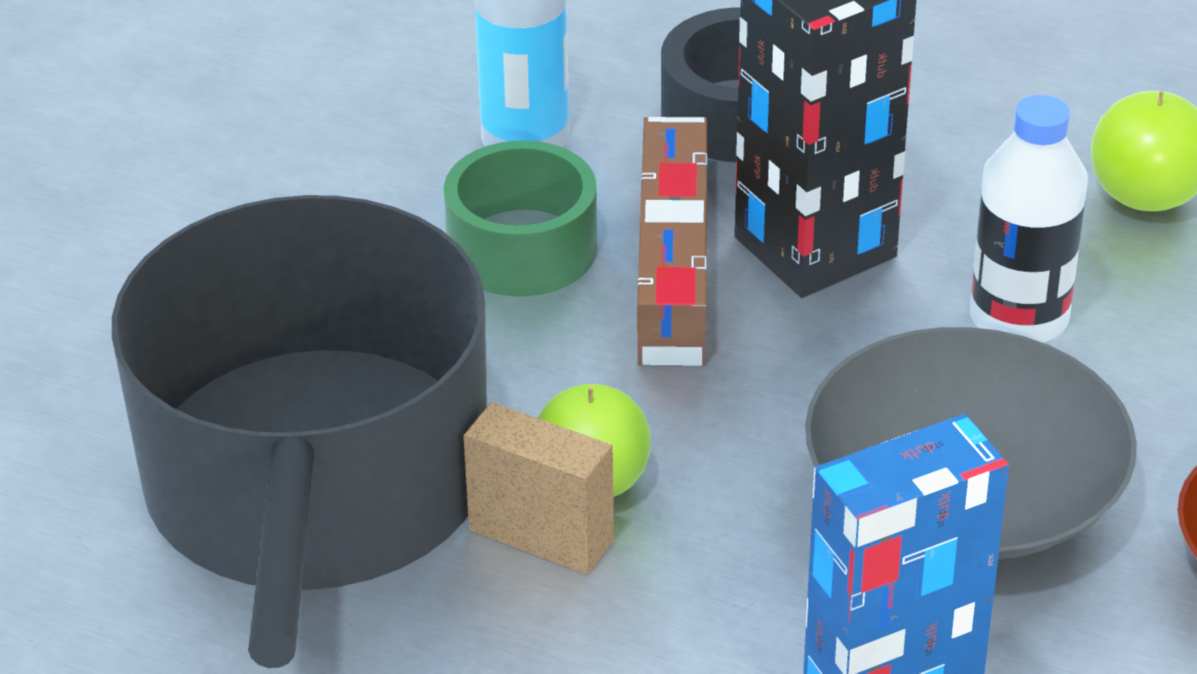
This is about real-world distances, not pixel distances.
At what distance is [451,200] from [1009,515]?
0.39m

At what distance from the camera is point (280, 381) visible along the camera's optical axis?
1.61 meters

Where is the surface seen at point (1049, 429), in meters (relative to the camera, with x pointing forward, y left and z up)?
(1.564, -0.254, -0.052)

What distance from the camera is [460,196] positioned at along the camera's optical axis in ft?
5.56

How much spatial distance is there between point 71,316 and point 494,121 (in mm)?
296

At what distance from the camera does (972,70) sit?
1846 mm

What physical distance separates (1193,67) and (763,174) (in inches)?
14.29

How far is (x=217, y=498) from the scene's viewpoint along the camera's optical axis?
1.46m

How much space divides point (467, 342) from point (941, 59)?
465mm

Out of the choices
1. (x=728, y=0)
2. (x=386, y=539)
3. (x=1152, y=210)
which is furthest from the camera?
(x=728, y=0)

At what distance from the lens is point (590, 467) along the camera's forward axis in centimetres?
145.6

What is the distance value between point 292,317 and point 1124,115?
0.52 metres

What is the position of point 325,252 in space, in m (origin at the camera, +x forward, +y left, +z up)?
(1.587, 0.156, 0.048)

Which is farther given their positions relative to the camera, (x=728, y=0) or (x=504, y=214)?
(x=728, y=0)

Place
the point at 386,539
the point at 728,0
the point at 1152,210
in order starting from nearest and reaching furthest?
the point at 386,539 → the point at 1152,210 → the point at 728,0

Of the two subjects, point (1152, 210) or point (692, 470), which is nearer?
point (692, 470)

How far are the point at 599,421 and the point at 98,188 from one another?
0.43 meters

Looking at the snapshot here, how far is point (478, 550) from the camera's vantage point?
1.51 metres

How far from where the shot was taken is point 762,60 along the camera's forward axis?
160.5cm

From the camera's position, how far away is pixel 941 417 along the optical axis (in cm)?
158.0

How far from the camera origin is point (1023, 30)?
188.1 centimetres

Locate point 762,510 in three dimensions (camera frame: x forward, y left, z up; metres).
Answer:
(1.534, -0.090, -0.096)
